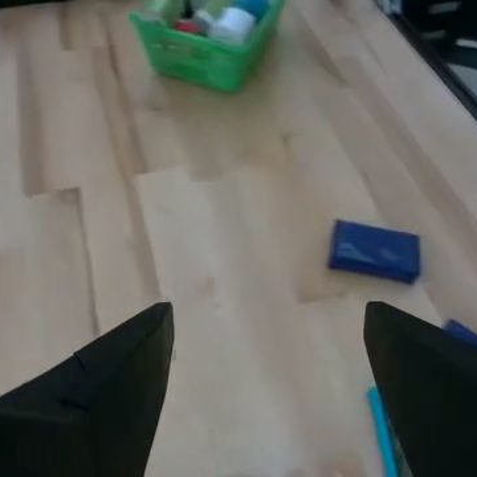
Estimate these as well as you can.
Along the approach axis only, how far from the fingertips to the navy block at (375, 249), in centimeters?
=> 18 cm.
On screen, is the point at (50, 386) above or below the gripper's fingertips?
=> Below.
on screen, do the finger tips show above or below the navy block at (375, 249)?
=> Below.
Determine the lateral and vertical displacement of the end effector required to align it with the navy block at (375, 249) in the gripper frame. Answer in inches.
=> Right 3 in and down 2 in.
